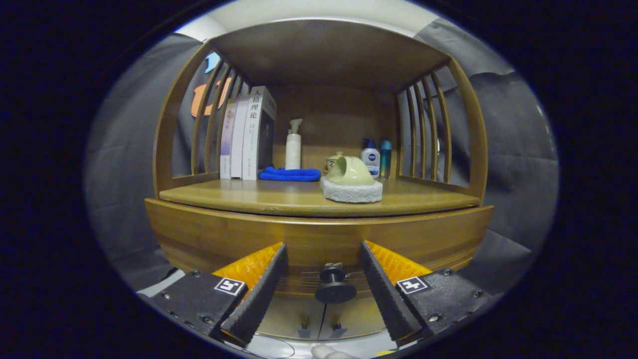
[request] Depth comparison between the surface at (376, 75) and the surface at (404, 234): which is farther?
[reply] surface at (376, 75)
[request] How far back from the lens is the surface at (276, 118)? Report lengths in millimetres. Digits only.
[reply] 497
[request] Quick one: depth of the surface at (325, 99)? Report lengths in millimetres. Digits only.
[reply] 500
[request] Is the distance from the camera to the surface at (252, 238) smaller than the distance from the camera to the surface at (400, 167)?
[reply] Yes.
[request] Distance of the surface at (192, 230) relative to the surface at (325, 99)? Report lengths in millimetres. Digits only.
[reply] 568
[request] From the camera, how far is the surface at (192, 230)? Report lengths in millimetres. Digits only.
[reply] 131
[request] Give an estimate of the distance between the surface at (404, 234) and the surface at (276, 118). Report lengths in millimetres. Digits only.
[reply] 531
